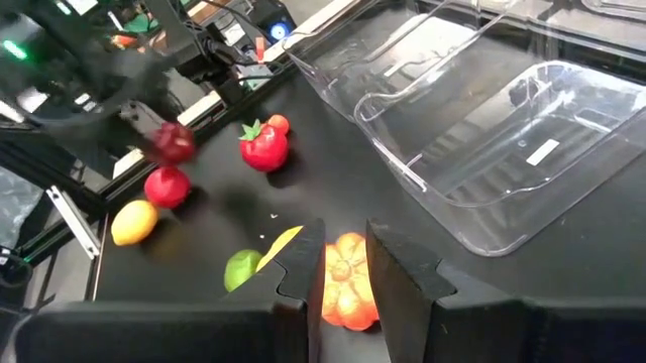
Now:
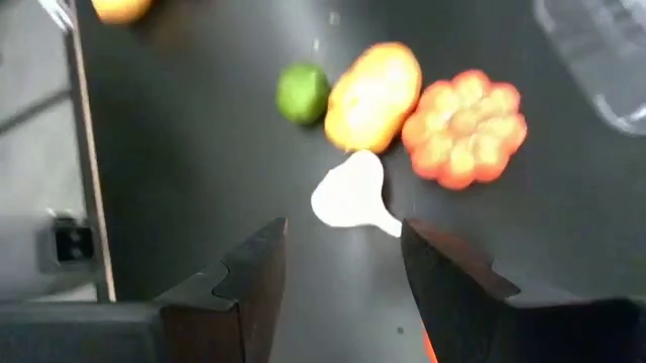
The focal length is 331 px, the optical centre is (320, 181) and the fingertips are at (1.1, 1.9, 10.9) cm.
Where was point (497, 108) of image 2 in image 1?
[363, 255]
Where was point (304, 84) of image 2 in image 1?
[241, 264]
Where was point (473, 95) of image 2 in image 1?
[348, 248]
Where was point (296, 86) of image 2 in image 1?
[235, 266]
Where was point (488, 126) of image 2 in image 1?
[360, 269]
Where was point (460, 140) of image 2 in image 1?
[342, 283]
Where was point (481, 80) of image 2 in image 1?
[354, 237]
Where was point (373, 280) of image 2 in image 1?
out of view
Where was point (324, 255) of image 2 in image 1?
out of view
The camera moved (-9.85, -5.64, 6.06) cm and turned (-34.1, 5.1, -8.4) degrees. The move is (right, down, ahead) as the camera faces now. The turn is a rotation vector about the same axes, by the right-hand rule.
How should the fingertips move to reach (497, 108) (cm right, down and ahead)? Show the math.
In image 1: (363, 255)
Lens distortion: small
Without the rotation = (363, 255) rotated by (34.1, -5.1, 8.4) degrees = (337, 55)
Parallax in x = 337 - 497 = -160 px
Pixels from centre = 337 - 320 = 17 px
Depth = (focal length * move right - pixels from centre * move ahead) / parallax = (331 * (-9.85) - 17 * 6.06) / (-160) = (-3260.35 - 103.02) / (-160) = -3363.37 / (-160) = 21.0 cm
Right of the camera = (x - centre x) * depth / focal length = (497 - 320) * 21.0 / 331 = 11.2 cm
Down from the camera = (y - centre y) * depth / focal length = (108 - 181) * 21.0 / 331 = -4.6 cm
From the fingertips = (right, down, depth) - fingertips = (11.2, -4.6, 21.0) - (1.1, 1.9, 10.9) = (10.1, -6.5, 10.1) cm
Between the fingers? no
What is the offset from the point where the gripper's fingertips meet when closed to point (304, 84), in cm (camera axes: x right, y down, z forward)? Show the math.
In image 1: (241, 264)
Lens distortion: small
Without the rotation = (241, 264) rotated by (34.1, -5.1, 8.4) degrees = (207, 44)
Parallax in x = 207 - 304 = -97 px
Pixels from centre = 207 - 320 = -113 px
Depth = (focal length * move right - pixels from centre * move ahead) / parallax = (331 * (-9.85) - (-113) * 6.06) / (-97) = (-3260.35 - (-684.78)) / (-97) = -2575.57 / (-97) = 26.6 cm
Right of the camera = (x - centre x) * depth / focal length = (304 - 320) * 26.6 / 331 = -1.3 cm
Down from the camera = (y - centre y) * depth / focal length = (84 - 181) * 26.6 / 331 = -7.8 cm
From the fingertips = (right, down, depth) - fingertips = (-1.3, -7.8, 26.6) - (1.1, 1.9, 10.9) = (-2.4, -9.7, 15.7) cm
Between the fingers? no
